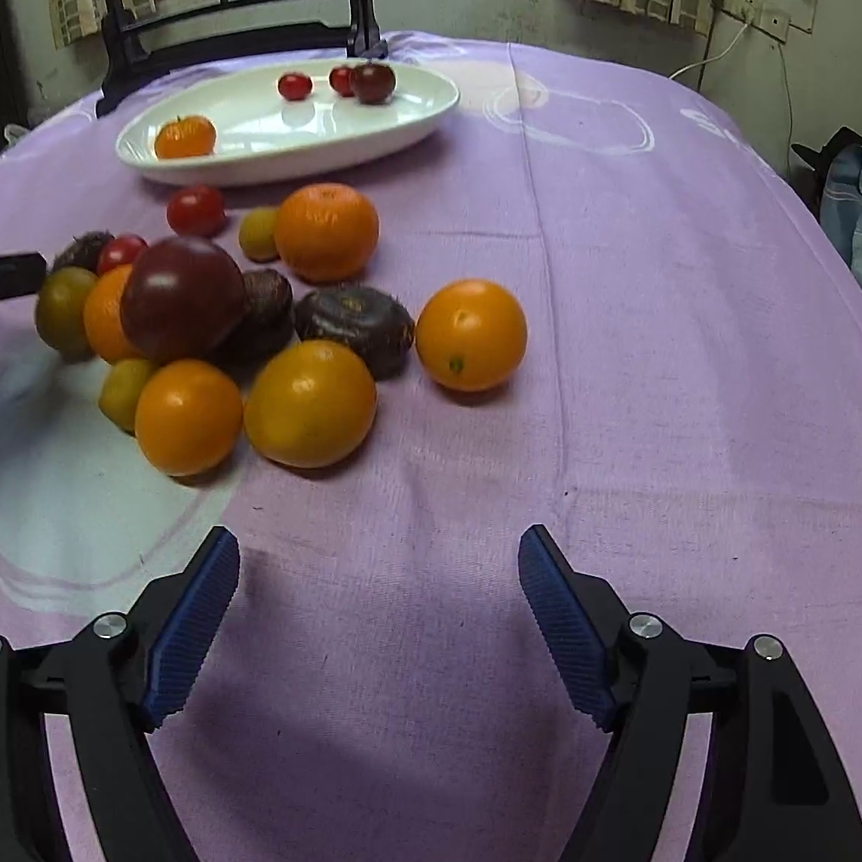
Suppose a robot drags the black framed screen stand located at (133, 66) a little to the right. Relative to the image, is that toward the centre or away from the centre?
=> Toward the centre.
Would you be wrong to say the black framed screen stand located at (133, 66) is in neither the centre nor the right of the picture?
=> No.
